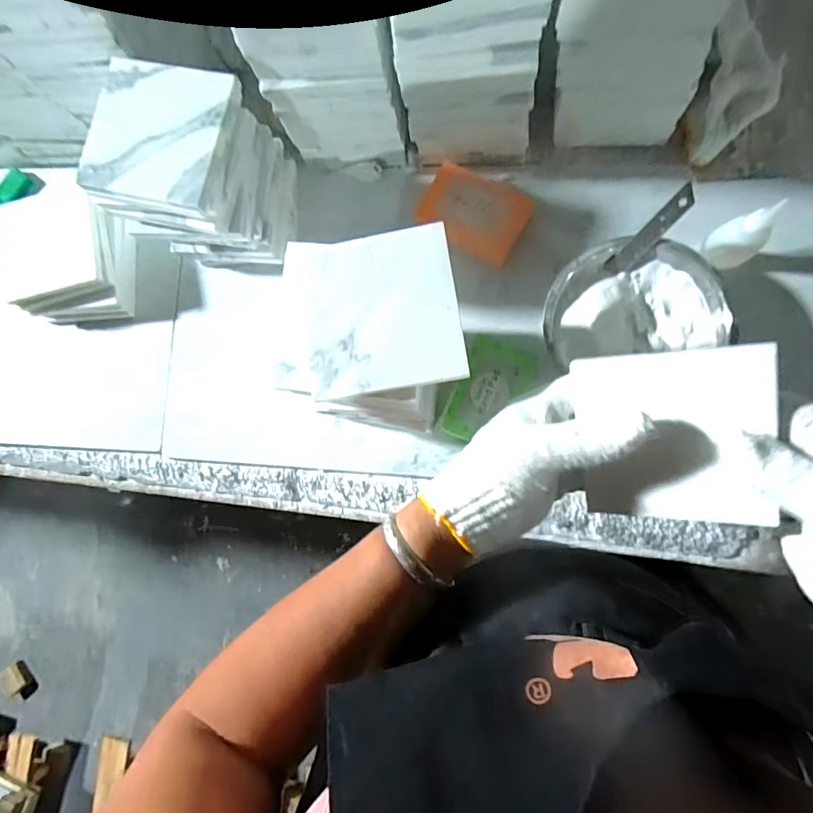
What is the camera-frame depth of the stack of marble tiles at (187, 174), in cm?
41.2
